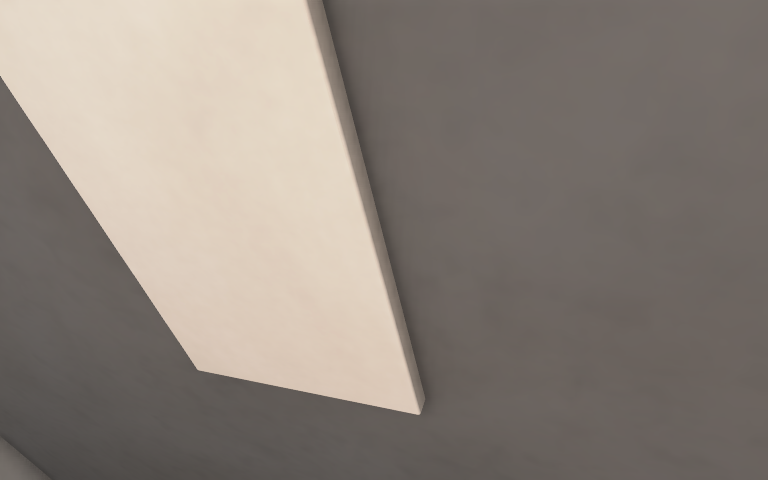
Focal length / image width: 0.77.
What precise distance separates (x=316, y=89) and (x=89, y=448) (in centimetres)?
113.1

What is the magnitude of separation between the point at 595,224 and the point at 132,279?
50.6 centimetres

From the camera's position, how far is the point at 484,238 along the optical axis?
45.2 centimetres

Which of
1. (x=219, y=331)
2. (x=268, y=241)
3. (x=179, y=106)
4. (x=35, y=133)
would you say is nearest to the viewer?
(x=179, y=106)

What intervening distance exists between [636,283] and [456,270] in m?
0.135

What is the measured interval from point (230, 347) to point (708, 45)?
0.539 metres

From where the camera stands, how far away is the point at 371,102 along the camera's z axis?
40.0 cm

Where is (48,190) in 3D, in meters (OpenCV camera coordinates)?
(-0.338, -0.050, 0.603)

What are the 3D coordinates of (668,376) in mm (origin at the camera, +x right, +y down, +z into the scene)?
(234, 112, 491)

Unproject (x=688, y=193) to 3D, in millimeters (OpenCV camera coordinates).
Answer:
(188, -29, 369)

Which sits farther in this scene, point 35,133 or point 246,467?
point 246,467

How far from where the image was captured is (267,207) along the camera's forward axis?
1.569 ft

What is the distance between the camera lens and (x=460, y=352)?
0.564 m

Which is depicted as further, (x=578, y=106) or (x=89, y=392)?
(x=89, y=392)

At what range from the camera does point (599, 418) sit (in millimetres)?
564

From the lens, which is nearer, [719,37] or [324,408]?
[719,37]

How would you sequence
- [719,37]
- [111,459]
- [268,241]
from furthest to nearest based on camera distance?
[111,459] → [268,241] → [719,37]

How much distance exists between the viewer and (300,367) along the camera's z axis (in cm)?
64.5

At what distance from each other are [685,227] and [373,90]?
22.1 centimetres

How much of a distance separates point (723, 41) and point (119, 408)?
0.993m

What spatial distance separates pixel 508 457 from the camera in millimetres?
673

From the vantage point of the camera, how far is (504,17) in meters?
0.331

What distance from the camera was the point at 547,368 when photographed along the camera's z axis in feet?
1.762
